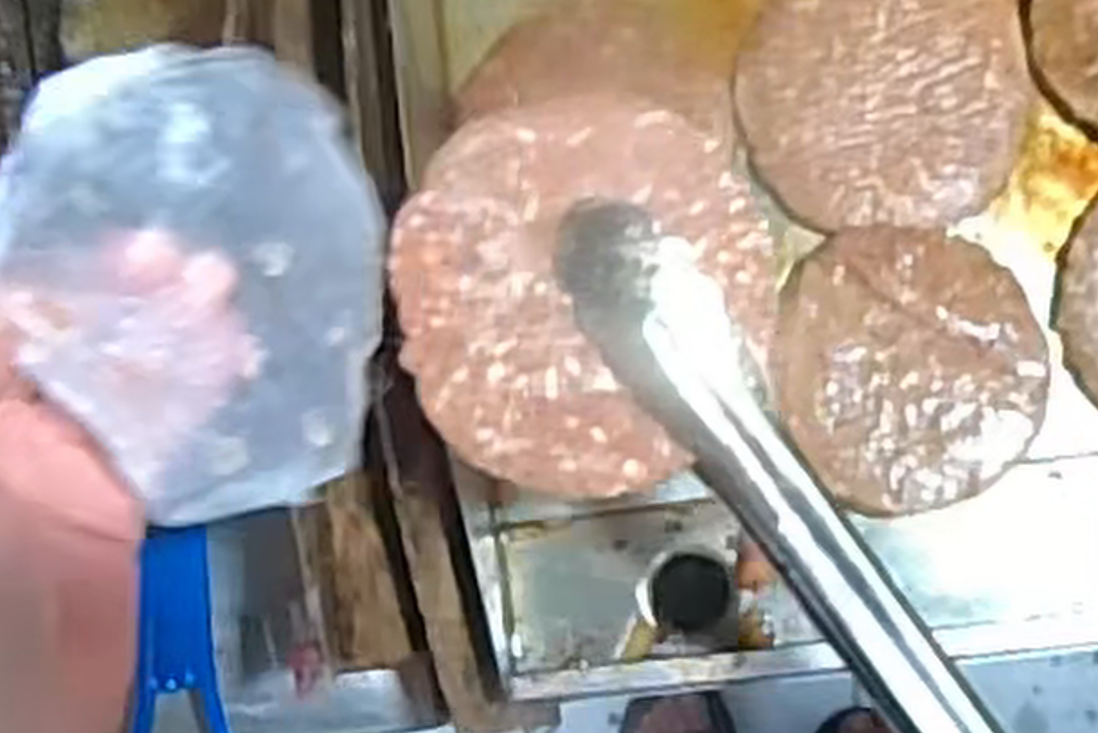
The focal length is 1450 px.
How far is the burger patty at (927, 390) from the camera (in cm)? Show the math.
Endpoints: (909, 228), (909, 515)
Physical size ≈ 10.2 cm
Size in the image = 515 − 228 = 287 px
Distance from the camera = focal length × physical size ÷ size in the image = 1450 × 10.2 ÷ 287 = 51.5 cm
